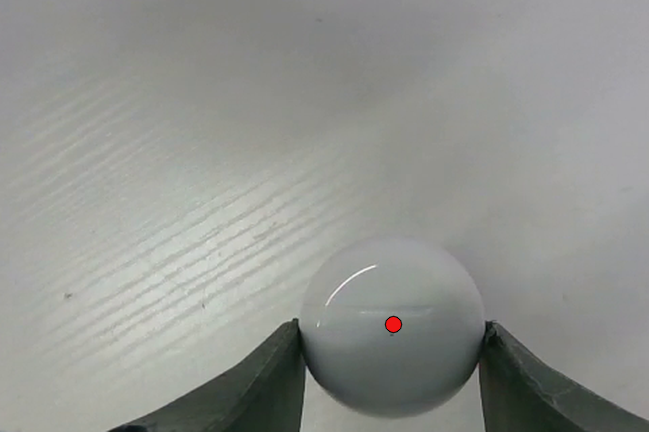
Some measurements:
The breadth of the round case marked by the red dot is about 1.9 inches.
